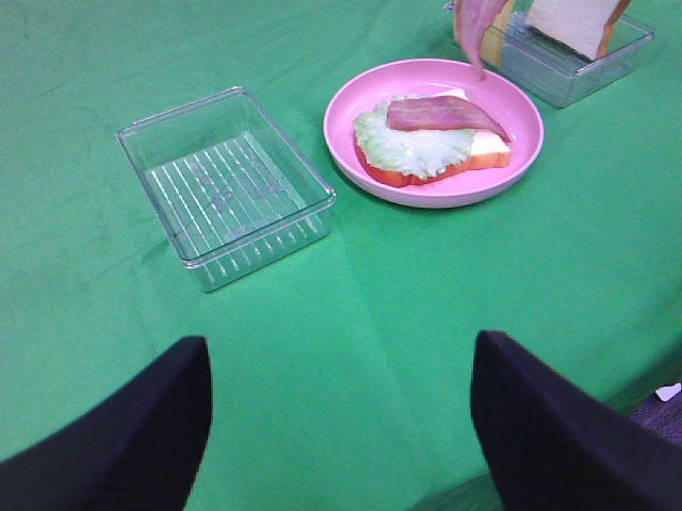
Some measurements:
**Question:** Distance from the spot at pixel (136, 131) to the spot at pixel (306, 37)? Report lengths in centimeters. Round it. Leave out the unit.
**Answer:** 28

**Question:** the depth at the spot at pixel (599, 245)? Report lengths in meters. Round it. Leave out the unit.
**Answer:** 0.45

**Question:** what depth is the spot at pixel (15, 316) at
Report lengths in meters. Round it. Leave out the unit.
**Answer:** 0.43

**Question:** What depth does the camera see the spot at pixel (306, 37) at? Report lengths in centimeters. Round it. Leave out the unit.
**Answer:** 69

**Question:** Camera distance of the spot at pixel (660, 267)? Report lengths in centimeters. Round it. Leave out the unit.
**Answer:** 43

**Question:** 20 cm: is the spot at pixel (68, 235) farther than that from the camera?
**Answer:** yes

